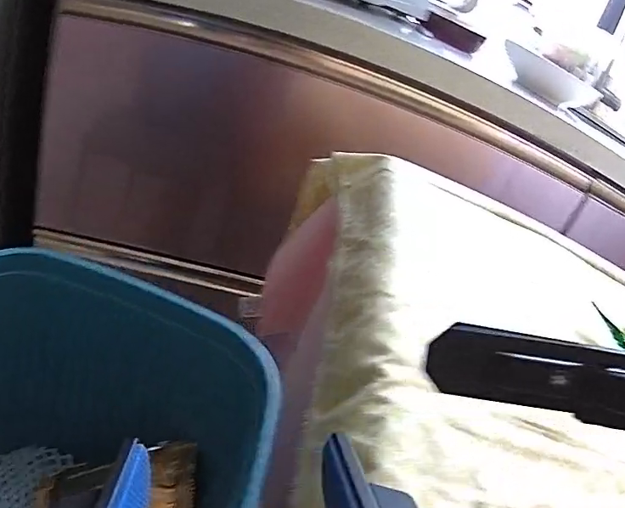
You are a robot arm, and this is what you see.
checking depth order, pixel 552,9 or pixel 479,244 nearer the camera?
Pixel 479,244.
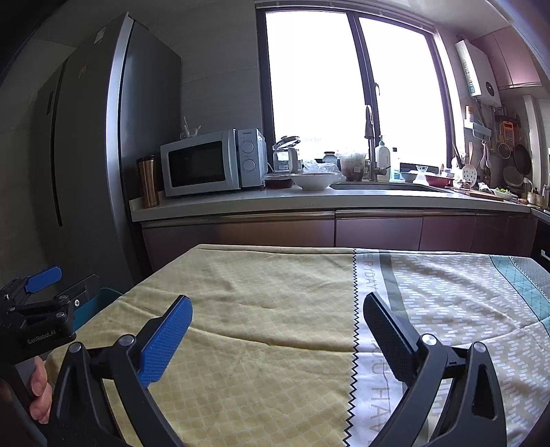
checking depth order, pixel 133,266 or pixel 340,285 nearer the camera?
Pixel 340,285.
